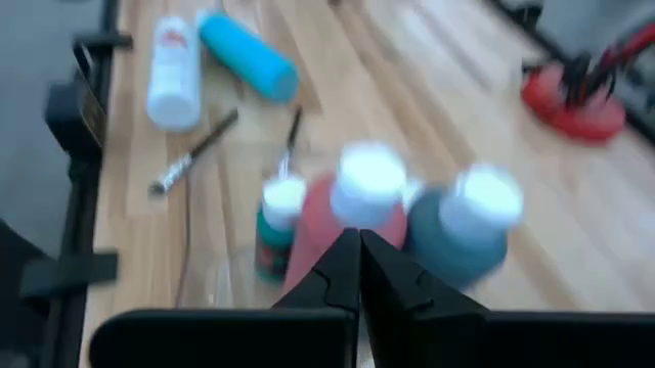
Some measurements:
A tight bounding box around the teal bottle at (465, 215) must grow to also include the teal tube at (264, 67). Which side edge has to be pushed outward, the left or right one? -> Left
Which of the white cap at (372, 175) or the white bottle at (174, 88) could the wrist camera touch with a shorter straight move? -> The white cap
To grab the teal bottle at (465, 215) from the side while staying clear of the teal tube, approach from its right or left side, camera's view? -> Right
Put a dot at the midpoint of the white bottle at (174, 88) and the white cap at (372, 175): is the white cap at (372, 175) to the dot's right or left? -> Right
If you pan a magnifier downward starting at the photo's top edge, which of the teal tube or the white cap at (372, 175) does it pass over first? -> The teal tube
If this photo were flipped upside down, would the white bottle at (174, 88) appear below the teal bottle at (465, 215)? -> Yes
